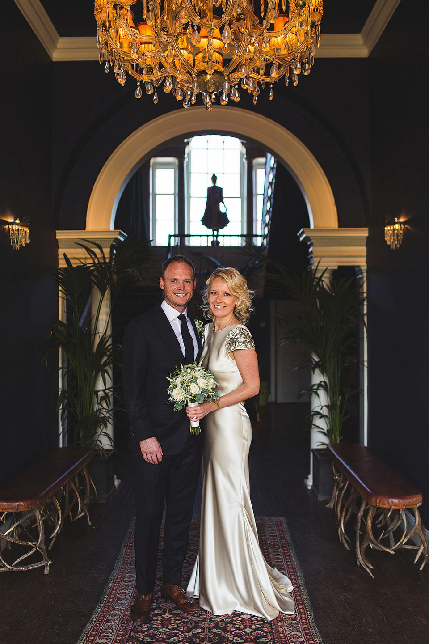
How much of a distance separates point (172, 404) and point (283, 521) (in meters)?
2.15

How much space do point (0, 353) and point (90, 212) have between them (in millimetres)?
2101

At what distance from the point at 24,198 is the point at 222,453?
2.91 meters

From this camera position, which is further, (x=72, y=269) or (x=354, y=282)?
(x=354, y=282)

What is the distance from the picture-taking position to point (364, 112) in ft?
18.6

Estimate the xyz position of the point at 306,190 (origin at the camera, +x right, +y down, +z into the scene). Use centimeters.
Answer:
(96, -137, 584)

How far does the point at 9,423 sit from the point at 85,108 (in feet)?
10.7

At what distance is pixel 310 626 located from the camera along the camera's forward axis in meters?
3.07

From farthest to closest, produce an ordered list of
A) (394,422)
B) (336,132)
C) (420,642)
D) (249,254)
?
(249,254), (336,132), (394,422), (420,642)

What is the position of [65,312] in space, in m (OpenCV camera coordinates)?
(-1.54, -0.09, 5.79)

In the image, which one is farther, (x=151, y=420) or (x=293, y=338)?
(x=293, y=338)

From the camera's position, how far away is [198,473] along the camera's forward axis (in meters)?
3.46

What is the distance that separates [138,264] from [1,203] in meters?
1.52

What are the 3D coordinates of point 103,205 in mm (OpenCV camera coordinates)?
(-1148, -1204, 5793)

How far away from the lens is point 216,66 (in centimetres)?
329

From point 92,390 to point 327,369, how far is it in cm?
229

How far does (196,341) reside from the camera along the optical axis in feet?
11.3

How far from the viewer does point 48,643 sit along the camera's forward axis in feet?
9.53

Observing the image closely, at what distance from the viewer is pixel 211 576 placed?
3182 millimetres

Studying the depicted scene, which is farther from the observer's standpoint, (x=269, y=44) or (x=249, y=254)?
(x=249, y=254)

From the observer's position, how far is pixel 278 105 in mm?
5832

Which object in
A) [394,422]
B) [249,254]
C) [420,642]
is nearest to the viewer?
[420,642]

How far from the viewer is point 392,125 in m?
4.94
